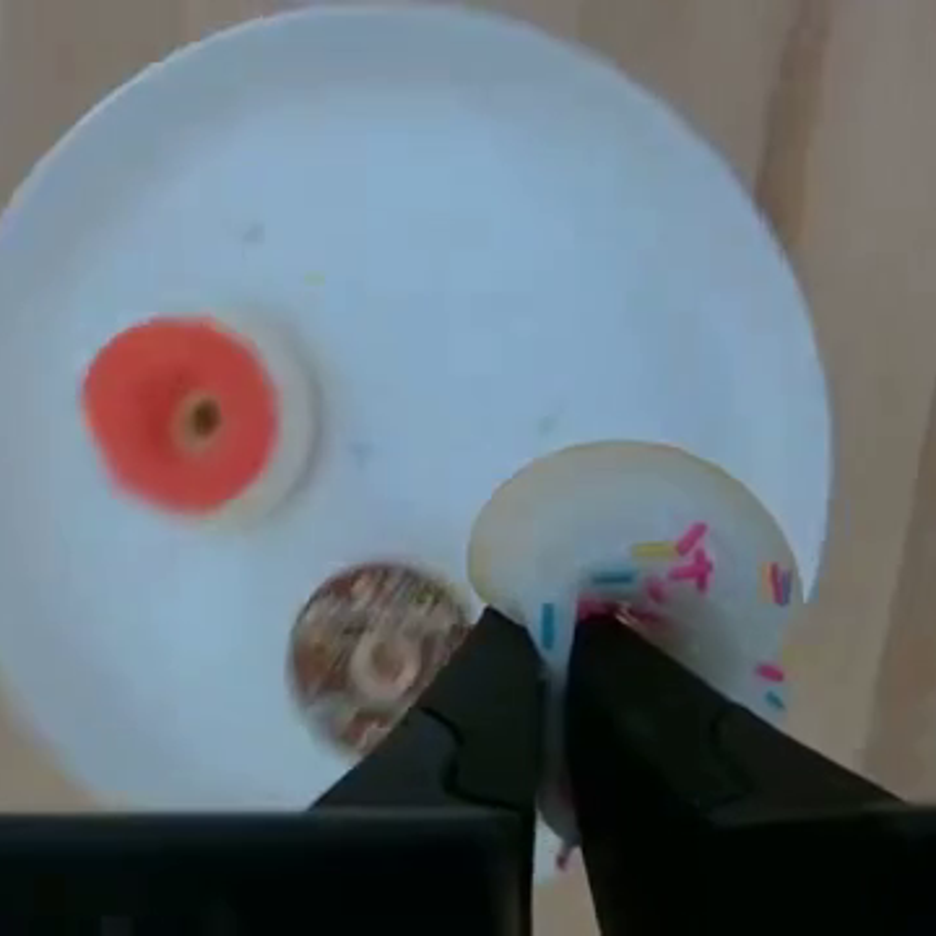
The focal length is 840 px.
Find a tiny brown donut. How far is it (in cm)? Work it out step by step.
Position in the image: (373, 648)
Edge pixels: (306, 719), (423, 572)
Span in the image = sqrt((423 - 306)^2 + (719 - 572)^2) = 188 px
Physical span ≈ 4.7 cm
Depth = focal length * physical span / span in the image = 840 * 4.7 / 188 = 21.0 cm
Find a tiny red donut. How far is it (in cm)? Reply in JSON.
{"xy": [198, 414], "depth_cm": 19.1}
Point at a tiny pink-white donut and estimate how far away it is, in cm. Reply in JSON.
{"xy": [659, 531], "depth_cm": 9.9}
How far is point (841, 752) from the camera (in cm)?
20.6
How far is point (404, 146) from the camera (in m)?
0.20
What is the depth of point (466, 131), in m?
0.19
